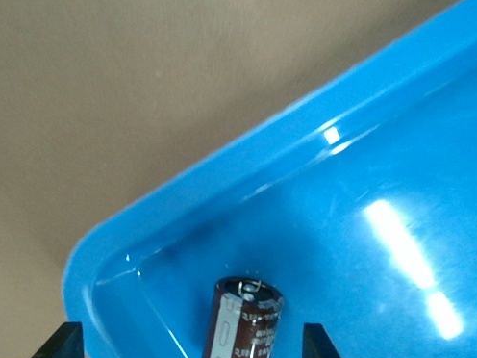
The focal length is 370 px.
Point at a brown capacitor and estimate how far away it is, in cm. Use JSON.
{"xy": [243, 340], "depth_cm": 14.7}
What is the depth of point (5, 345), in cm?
20.1
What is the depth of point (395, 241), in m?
0.163
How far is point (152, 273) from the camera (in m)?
0.180
